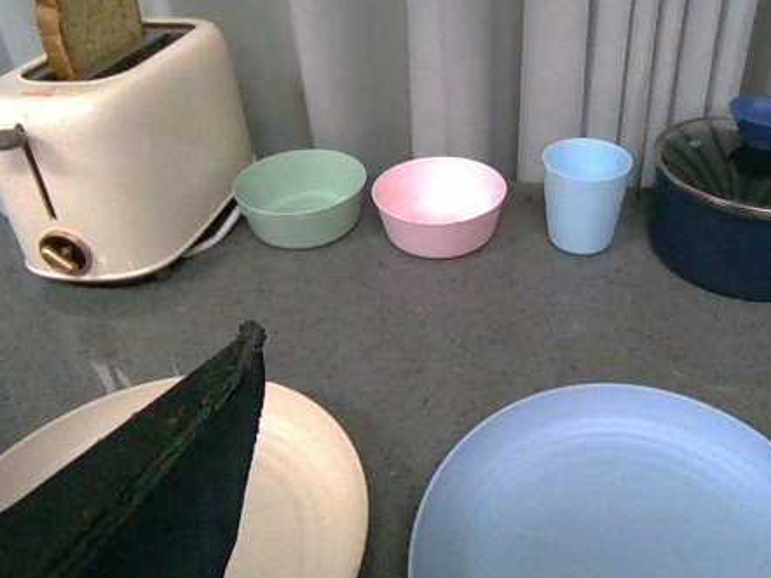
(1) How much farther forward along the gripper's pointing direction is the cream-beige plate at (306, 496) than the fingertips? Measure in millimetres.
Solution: In the pointing direction, the distance still to close between the jaws and the cream-beige plate at (306, 496) is 171 millimetres.
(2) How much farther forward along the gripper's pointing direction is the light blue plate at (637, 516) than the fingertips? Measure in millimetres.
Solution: In the pointing direction, the distance still to close between the jaws and the light blue plate at (637, 516) is 167 millimetres.
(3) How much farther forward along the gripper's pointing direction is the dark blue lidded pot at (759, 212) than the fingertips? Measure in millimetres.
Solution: In the pointing direction, the distance still to close between the jaws and the dark blue lidded pot at (759, 212) is 360 millimetres.
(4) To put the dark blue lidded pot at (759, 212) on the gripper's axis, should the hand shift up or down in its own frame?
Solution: For pointing at the dark blue lidded pot at (759, 212), the required vertical shift in the gripper's own frame is down.
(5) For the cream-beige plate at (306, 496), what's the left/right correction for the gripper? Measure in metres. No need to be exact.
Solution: Taken left-right from the claw, the cream-beige plate at (306, 496) is located 0.11 metres to the left.
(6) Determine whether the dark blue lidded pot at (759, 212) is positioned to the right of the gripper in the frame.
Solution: Yes
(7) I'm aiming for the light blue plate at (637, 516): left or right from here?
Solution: Measured against the claw, the light blue plate at (637, 516) lies right.
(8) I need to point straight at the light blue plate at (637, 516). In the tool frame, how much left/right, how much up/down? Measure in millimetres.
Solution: In the gripper frame, pointing the fingers straight at the light blue plate at (637, 516) calls for a shift of 73 millimetres to the right and 270 millimetres down.
